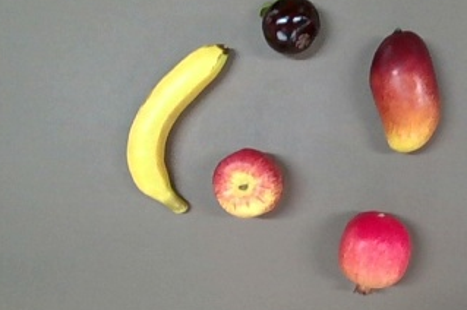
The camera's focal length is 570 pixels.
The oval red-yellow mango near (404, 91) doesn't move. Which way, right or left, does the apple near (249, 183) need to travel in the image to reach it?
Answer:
right
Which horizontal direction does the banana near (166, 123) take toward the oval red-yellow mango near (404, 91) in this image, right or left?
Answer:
right
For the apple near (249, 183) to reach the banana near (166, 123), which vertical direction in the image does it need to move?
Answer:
up
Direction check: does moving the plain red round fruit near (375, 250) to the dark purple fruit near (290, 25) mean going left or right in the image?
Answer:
left
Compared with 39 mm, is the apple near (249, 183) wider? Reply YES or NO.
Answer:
YES
